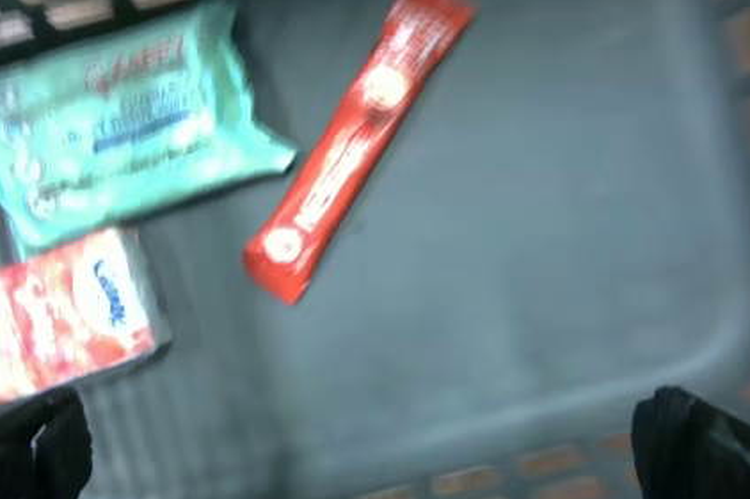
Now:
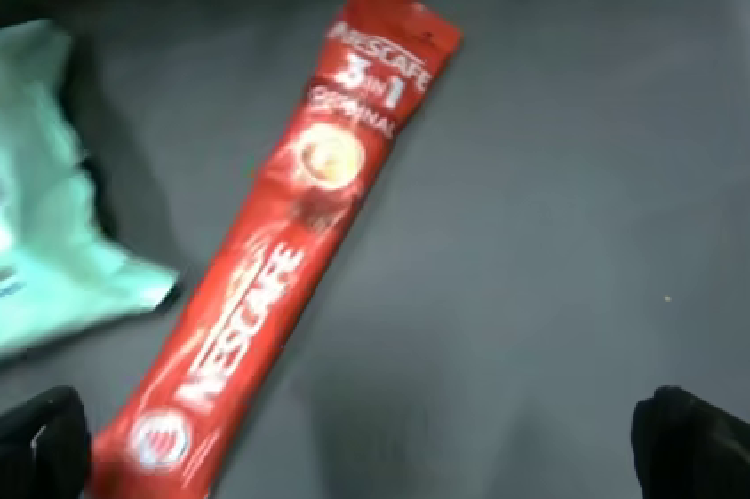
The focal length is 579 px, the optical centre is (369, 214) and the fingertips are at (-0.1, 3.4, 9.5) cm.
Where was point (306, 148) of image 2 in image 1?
[372, 82]
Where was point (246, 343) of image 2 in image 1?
[334, 193]
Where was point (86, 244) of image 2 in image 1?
[249, 130]
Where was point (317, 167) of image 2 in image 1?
[378, 94]
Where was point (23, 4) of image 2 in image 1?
out of view
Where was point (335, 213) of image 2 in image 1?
[388, 120]
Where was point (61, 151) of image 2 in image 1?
[235, 78]
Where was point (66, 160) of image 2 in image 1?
[238, 83]
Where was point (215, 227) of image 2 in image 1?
[317, 126]
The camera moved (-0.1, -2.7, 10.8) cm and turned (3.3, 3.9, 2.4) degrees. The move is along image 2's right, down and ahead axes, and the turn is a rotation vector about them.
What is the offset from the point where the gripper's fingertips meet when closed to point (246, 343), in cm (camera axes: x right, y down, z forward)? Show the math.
Match in image 1: (334, 193)
Lens distortion: small
Corrected for the turn = (334, 193) rotated by (-3.3, -3.9, -2.4) degrees = (294, 229)
Shift in y = 229 - 343 = -114 px
Pixels from centre = 229 - 214 = 15 px
Depth = (focal length * move down - pixels from centre * move ahead) / shift = (579 * (-2.7) - 15 * 10.8) / (-114) = (-1563.3 - 162) / (-114) = -1725.3 / (-114) = 15.1 cm
Right of the camera = (x - centre x) * depth / focal length = (246 - 369) * 15.1 / 579 = -3.2 cm
Down from the camera = (y - centre y) * depth / focal length = (343 - 214) * 15.1 / 579 = 3.4 cm
From the fingertips = (right, down, depth) - fingertips = (-3.2, 3.4, 15.1) - (-0.1, 3.4, 9.5) = (-3.1, 0.0, 5.6) cm
Between the fingers? no
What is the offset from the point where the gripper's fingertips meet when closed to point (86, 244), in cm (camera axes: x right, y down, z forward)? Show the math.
Match in image 1: (249, 130)
Lens distortion: small
Corrected for the turn = (249, 130) rotated by (-3.3, -3.9, -2.4) degrees = (205, 169)
Shift in x = 205 - 86 = 119 px
Pixels from centre = 205 - 369 = -164 px
Depth = (focal length * move right - pixels from centre * move ahead) / shift = (579 * (-0.1) - (-164) * 10.8) / 119 = (-57.9 - (-1771.2)) / 119 = 1713.3 / 119 = 14.4 cm
Right of the camera = (x - centre x) * depth / focal length = (86 - 369) * 14.4 / 579 = -7.0 cm
Down from the camera = (y - centre y) * depth / focal length = (244 - 214) * 14.4 / 579 = 0.7 cm
From the fingertips = (right, down, depth) - fingertips = (-7.0, 0.7, 14.4) - (-0.1, 3.4, 9.5) = (-6.9, -2.7, 4.9) cm
Between the fingers? no
